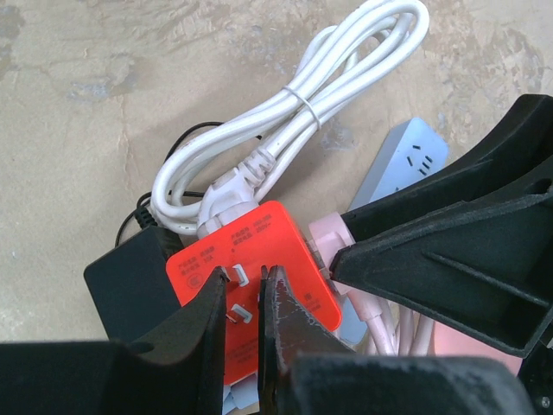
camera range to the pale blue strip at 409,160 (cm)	27.9
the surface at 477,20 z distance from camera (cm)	36.8
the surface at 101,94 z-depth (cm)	22.3
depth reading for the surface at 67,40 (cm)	21.8
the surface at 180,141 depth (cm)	23.9
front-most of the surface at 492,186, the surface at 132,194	surface at 492,186
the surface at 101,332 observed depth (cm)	20.9
